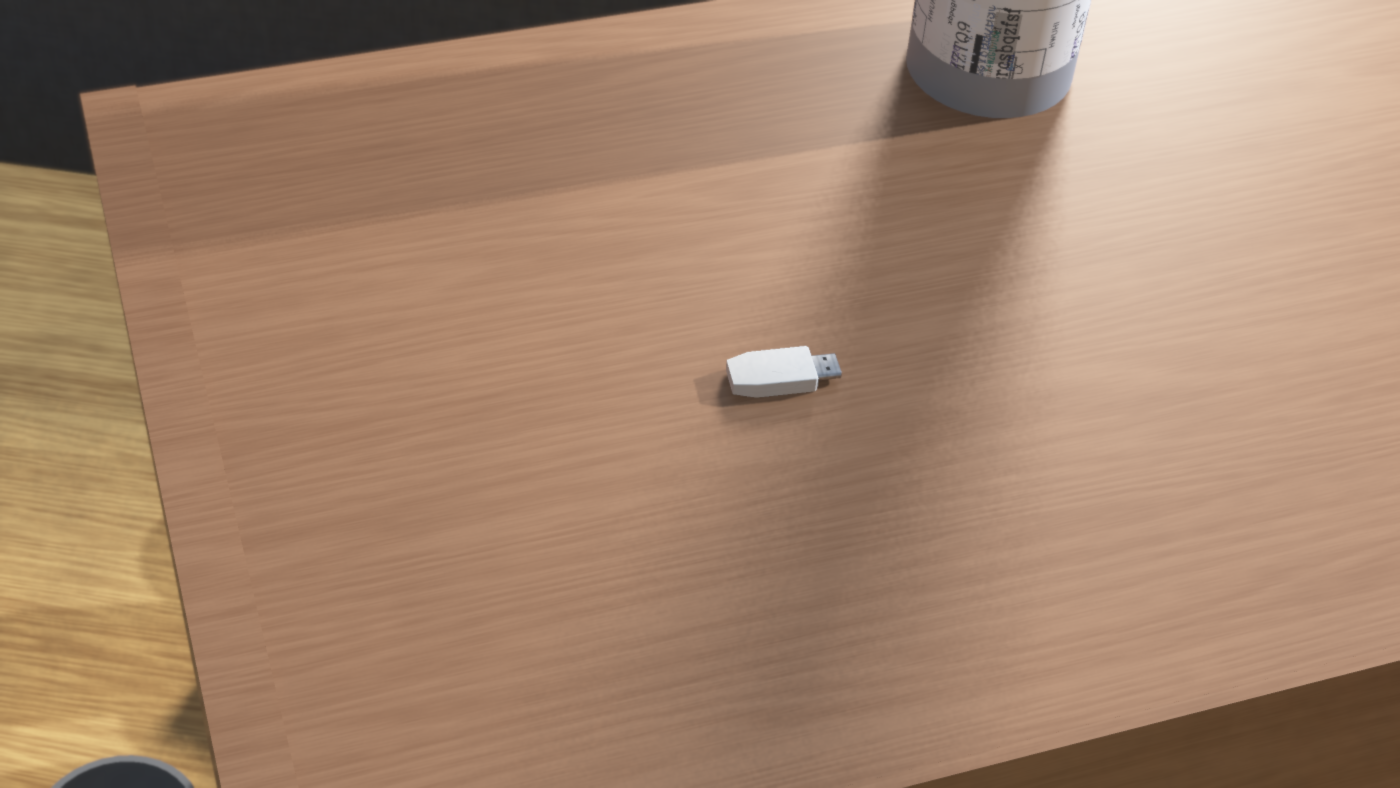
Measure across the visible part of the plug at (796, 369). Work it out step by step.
Physical span: about 3.0 cm
Edge pixels: (728, 377), (838, 365)
Span in the image = sqrt((838 - 728)^2 + (377 - 365)^2) = 111 px
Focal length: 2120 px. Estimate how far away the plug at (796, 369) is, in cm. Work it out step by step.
Distance from the camera = focal length * physical span / span in the image = 2120 * 3.0 / 111 = 57.3 cm
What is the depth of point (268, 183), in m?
0.602
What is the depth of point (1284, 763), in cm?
52.6
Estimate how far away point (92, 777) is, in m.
0.869
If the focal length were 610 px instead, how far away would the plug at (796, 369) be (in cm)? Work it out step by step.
Distance from the camera = focal length * physical span / span in the image = 610 * 3.0 / 111 = 16.5 cm
